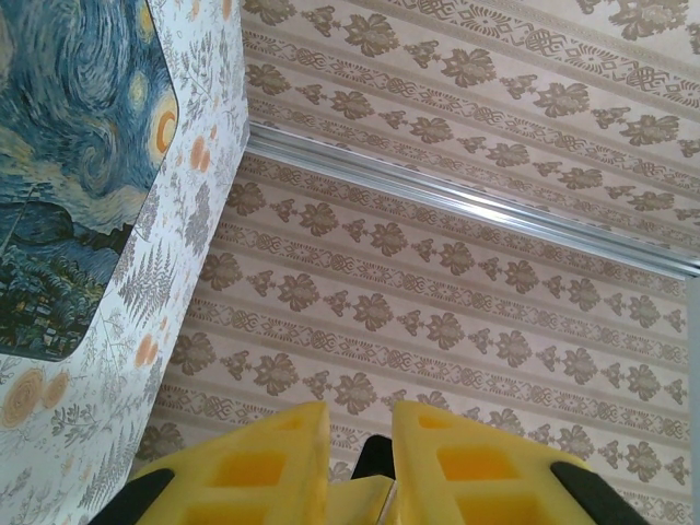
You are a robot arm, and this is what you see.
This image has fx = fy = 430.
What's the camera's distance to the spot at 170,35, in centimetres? 34.3 cm.
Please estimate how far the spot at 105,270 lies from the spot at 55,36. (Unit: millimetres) 96 mm.
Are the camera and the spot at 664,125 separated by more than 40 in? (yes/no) No.
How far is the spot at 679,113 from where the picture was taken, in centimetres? 55.0 cm.
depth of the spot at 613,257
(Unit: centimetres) 87.3 cm.
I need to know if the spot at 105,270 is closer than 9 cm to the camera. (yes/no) No.
